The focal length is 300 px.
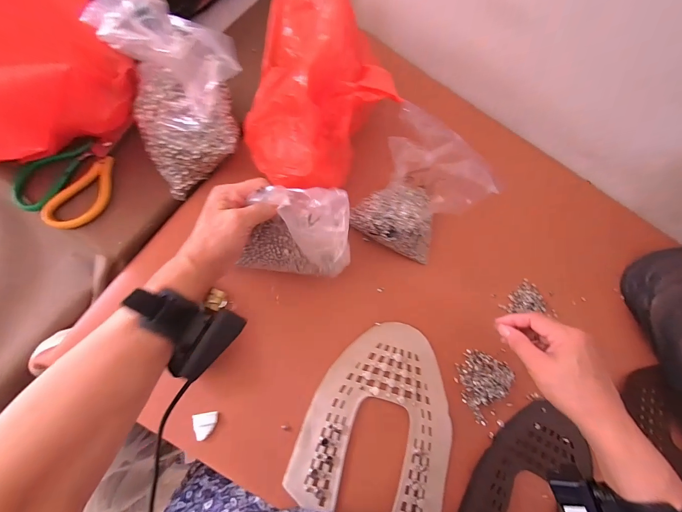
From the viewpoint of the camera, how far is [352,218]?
434 millimetres

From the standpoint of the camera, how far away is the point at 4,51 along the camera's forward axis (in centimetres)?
30.8

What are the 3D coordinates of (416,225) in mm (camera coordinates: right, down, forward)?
(105, -43, 412)

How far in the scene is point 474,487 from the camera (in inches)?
15.56

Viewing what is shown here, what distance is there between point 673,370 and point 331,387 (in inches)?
20.20

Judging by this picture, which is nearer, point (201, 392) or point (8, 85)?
point (8, 85)

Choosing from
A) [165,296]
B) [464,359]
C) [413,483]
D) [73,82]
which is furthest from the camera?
[464,359]

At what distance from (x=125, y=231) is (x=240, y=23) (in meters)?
0.383

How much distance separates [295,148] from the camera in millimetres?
355

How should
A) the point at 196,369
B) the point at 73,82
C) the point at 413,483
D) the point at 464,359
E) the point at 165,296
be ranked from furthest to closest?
1. the point at 464,359
2. the point at 413,483
3. the point at 73,82
4. the point at 196,369
5. the point at 165,296

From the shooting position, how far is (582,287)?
482 mm

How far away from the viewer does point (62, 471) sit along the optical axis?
0.608ft

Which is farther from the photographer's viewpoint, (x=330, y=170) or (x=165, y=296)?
(x=330, y=170)

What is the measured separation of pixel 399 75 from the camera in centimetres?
52.9

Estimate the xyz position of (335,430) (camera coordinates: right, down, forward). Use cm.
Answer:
(-0.7, 22.4, 38.3)

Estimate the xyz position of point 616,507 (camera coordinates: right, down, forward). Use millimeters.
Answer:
(228, 208, 245)

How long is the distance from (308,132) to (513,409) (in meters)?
0.477

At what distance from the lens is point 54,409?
0.193 m

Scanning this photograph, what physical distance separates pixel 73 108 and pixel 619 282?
79.3 centimetres

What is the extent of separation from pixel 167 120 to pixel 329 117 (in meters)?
0.195

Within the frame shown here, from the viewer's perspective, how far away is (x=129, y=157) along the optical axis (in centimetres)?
40.0

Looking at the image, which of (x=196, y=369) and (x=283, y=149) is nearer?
(x=196, y=369)

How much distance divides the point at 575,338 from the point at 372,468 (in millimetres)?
285
